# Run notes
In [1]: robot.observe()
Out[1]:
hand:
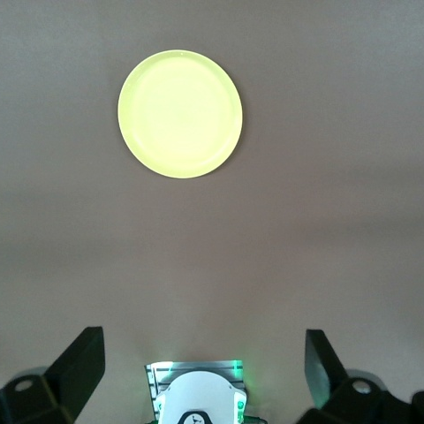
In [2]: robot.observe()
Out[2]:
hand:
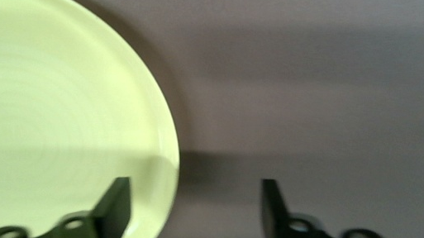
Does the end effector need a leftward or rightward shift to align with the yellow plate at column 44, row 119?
Left.

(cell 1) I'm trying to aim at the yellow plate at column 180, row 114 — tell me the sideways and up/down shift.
6.2 cm to the left, 16.8 cm up.

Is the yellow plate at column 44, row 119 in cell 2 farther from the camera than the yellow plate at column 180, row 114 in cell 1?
No.

